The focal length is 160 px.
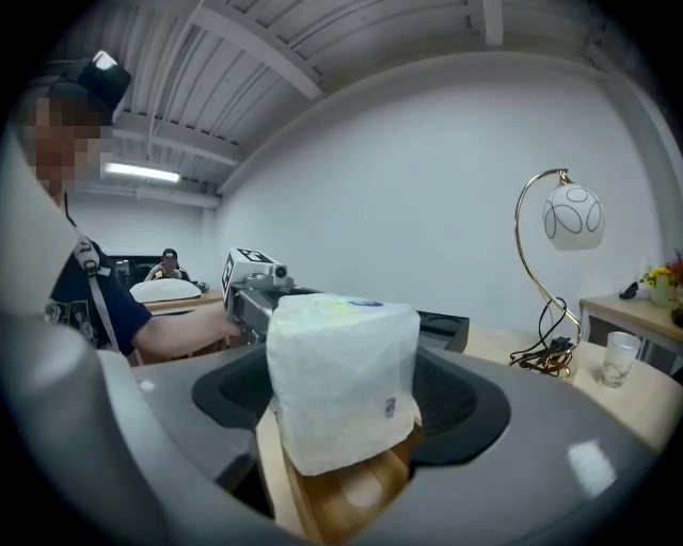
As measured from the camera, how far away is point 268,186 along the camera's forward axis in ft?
5.461

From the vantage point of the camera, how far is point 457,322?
1.161 ft

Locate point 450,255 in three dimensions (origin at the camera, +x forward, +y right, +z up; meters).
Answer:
(0.815, 0.612, 0.091)

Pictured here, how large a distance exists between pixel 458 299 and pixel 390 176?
34.62 inches

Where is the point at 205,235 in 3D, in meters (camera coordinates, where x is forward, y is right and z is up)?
(2.749, -2.900, 0.765)

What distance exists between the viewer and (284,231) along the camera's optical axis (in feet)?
5.027

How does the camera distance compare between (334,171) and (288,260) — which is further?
(288,260)

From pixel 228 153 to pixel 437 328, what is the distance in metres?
3.106

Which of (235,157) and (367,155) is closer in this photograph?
(367,155)

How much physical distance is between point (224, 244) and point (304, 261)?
2075 mm

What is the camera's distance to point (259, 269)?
8.91 inches

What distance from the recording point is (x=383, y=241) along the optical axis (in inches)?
40.34

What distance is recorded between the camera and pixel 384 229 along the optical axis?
101.5 centimetres

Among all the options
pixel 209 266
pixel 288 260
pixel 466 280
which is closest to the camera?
pixel 466 280

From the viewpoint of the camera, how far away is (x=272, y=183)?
5.319 feet

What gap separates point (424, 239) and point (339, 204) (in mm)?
667

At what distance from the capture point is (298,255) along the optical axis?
1.443 meters
